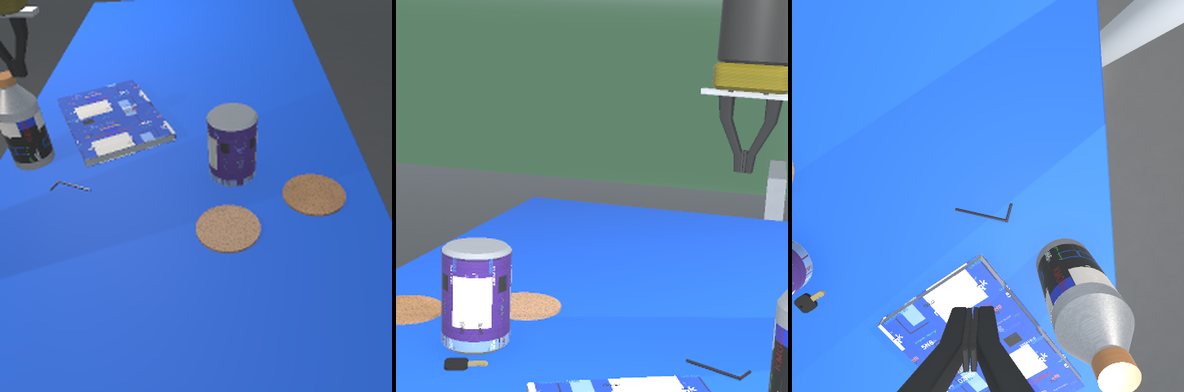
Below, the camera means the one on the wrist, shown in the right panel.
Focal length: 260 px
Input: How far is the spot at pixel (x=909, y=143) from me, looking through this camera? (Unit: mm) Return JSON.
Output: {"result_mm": 297}
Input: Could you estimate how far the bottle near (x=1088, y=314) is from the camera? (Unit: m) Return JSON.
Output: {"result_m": 0.207}
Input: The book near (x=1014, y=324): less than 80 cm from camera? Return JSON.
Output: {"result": true}
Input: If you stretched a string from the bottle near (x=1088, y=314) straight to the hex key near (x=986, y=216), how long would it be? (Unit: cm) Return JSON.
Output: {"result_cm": 15.2}
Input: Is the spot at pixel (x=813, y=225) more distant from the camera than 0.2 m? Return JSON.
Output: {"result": true}
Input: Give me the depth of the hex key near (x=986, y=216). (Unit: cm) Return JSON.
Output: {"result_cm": 31.3}
